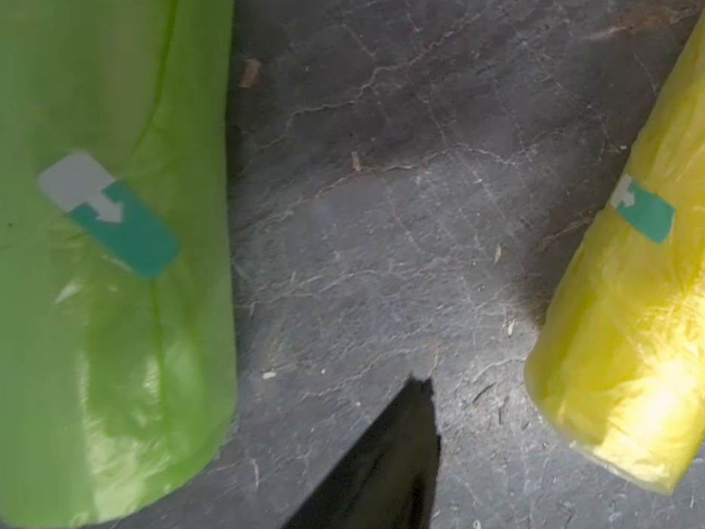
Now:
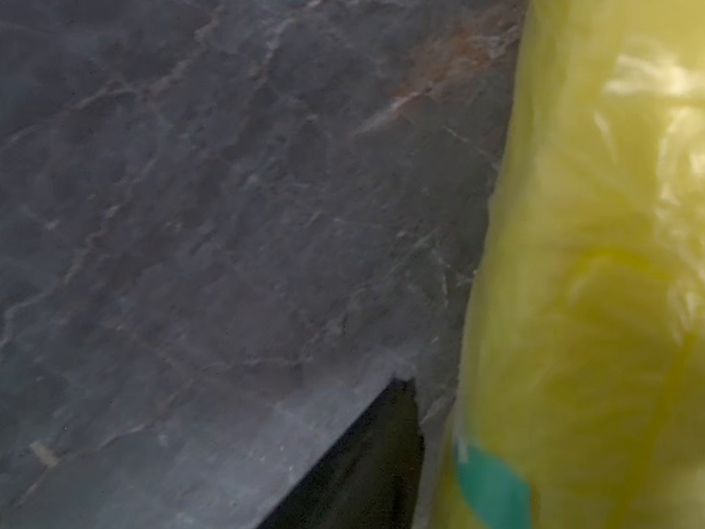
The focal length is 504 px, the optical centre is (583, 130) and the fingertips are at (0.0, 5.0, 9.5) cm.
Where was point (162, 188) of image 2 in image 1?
[477, 31]
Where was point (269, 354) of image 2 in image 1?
[493, 150]
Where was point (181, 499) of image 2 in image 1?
[412, 223]
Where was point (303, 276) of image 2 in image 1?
[529, 111]
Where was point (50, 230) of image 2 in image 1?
[415, 32]
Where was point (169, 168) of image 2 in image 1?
[485, 21]
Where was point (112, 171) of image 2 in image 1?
[458, 12]
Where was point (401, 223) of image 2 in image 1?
[591, 100]
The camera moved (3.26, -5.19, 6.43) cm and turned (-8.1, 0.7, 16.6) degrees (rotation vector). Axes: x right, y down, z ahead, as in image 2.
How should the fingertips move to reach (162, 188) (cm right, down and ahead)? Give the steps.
Match in image 1: (477, 31)
Lens distortion: small
Without the rotation = (477, 31) rotated by (8.1, -0.7, -16.6) degrees = (432, -8)
Disparity in x = 432 - 162 = 270 px
Pixels from centre = 432 - 583 = -151 px
Depth = (focal length * move right - pixels from centre * move ahead) / disparity = (504 * 3.26 - (-151) * 6.43) / 270 = (1643.04 - (-970.93)) / 270 = 2613.97 / 270 = 9.7 cm
Right of the camera = (x - centre x) * depth / focal length = (162 - 583) * 9.7 / 504 = -8.1 cm
Down from the camera = (y - centre y) * depth / focal length = (188 - 130) * 9.7 / 504 = 1.1 cm
From the fingertips = (right, down, depth) - fingertips = (-8.1, 1.1, 9.7) - (0.0, 5.0, 9.5) = (-8.1, -3.9, 0.2) cm
Between the fingers? no
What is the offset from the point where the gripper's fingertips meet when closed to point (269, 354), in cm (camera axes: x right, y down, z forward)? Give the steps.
Match in image 1: (493, 150)
Lens distortion: small
Without the rotation = (493, 150) rotated by (8.1, -0.7, -16.6) degrees = (486, 105)
Disparity in y = 105 - 354 = -249 px
Pixels from centre = 105 - 130 = -25 px
Depth = (focal length * move down - pixels from centre * move ahead) / disparity = (504 * (-5.19) - (-25) * 6.43) / (-249) = (-2615.76 - (-160.75)) / (-249) = -2455.01 / (-249) = 9.9 cm
Right of the camera ~ -6.2 cm
Down from the camera ~ 4.1 cm
From the fingertips = (right, down, depth) - fingertips = (-6.2, 4.1, 9.9) - (0.0, 5.0, 9.5) = (-6.2, -0.9, 0.4) cm
Between the fingers? no
